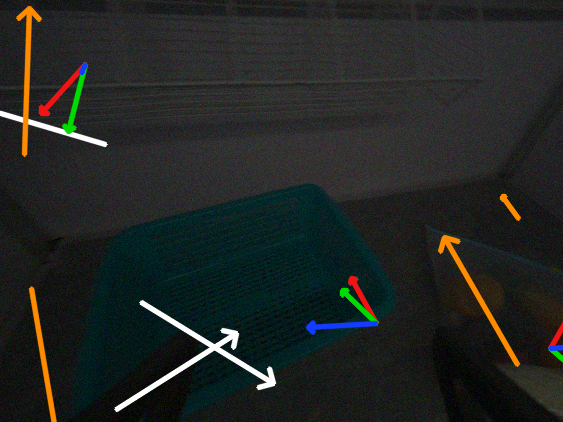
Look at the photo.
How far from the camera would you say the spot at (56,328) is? Around 41.0 cm
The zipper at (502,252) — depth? Around 45.6 cm
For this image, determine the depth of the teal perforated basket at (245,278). Around 44.3 cm
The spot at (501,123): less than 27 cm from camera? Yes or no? No
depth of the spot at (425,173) Around 62.9 cm
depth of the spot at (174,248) Around 42.9 cm
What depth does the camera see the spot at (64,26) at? Around 34.4 cm
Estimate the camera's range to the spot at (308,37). Around 38.4 cm
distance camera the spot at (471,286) Around 35.0 cm
